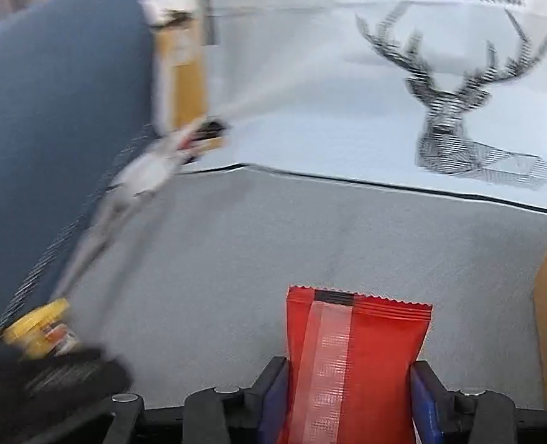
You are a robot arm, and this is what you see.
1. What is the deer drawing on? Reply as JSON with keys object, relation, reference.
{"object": "deer drawing", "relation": "on", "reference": "white fabric"}
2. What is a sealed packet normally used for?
It is used to hold and protect the product inside.
3. The red snack packet at (352,385) vs the grey seat at (355,243), which is nearer the lens? Return JSON.
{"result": "red snack packet"}
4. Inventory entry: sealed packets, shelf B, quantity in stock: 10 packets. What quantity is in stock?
The quantity in stock is 10 packets.
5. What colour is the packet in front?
Red, with a paler strip
